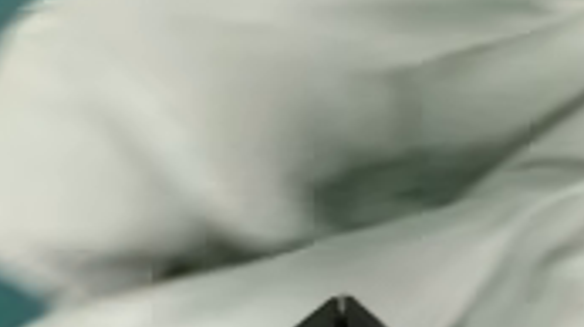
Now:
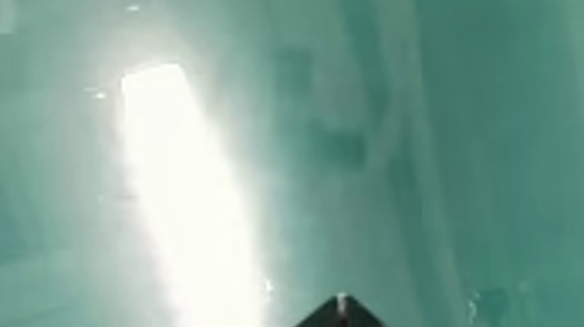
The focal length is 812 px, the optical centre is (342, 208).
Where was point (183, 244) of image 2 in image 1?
out of view
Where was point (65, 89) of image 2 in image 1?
out of view
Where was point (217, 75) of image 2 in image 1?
out of view
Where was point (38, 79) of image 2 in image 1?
out of view
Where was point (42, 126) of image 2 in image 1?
out of view
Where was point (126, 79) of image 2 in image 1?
out of view
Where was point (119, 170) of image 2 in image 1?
out of view
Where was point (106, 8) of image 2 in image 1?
out of view
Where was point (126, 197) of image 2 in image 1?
out of view
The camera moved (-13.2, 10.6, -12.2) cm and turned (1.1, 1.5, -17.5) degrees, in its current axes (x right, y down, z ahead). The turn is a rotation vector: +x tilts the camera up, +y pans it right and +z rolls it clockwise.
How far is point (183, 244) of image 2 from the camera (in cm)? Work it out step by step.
Match in image 1: out of view, so can't triangulate
Depth ≈ 45.4 cm
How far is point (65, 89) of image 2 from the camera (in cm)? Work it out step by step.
Match in image 1: out of view, so can't triangulate
Depth ≈ 44.4 cm
